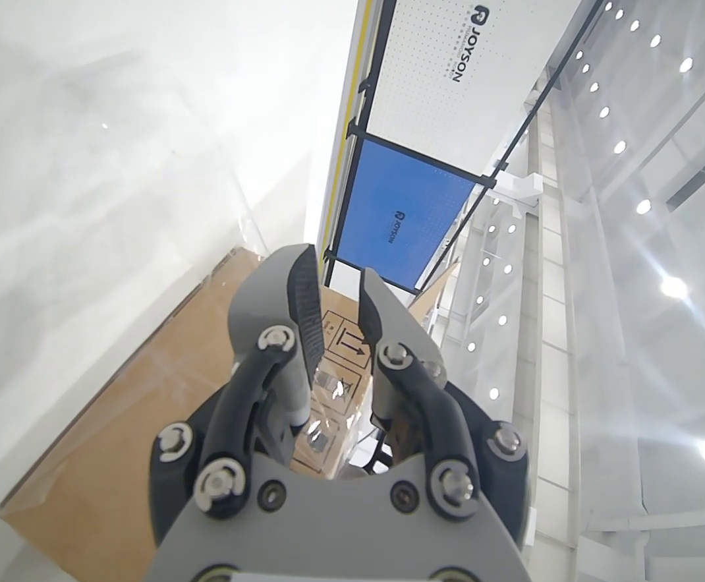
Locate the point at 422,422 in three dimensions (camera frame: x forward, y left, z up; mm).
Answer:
(76, -16, -31)

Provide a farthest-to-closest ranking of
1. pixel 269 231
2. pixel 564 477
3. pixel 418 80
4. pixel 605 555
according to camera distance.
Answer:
pixel 564 477 > pixel 605 555 > pixel 418 80 > pixel 269 231

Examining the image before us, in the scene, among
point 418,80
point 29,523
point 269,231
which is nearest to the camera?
point 29,523

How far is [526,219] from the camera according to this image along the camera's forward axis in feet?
22.20

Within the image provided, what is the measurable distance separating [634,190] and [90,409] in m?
7.38

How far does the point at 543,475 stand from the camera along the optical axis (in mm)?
4898

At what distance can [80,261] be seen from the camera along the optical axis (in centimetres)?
14.7

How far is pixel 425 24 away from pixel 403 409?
92.56 inches

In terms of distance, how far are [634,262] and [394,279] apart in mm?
4531

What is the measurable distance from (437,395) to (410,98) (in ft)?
8.02

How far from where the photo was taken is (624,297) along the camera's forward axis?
516.8 cm

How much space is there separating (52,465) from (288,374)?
199 mm

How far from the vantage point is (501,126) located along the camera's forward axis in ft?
6.65

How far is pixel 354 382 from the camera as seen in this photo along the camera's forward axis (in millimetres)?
251

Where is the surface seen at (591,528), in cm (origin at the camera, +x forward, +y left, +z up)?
(452.1, -347.3, -346.8)

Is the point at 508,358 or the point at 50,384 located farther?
the point at 508,358

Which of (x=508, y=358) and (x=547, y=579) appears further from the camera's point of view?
(x=508, y=358)

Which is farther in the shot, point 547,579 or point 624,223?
point 624,223

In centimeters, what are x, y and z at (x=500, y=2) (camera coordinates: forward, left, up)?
(155.5, -79.9, 155.3)

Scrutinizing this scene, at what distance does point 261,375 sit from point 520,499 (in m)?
0.06

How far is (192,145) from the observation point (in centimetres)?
18.3

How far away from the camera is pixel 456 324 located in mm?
6928

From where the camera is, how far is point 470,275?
7.14 metres
